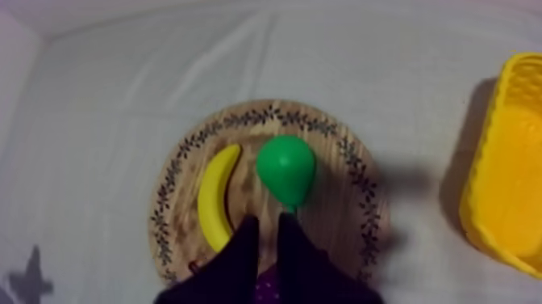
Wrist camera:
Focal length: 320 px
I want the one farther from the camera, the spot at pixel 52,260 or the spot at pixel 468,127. The spot at pixel 52,260.
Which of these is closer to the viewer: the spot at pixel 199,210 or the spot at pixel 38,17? The spot at pixel 199,210.
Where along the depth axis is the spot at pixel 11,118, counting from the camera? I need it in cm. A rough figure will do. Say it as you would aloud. Sixty centimetres.
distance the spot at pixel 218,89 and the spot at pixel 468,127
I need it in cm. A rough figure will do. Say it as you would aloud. Thirty-four centimetres.
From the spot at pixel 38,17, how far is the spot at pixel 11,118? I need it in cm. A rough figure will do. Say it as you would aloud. Twenty-seven centimetres.
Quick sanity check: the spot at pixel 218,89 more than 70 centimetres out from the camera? No.
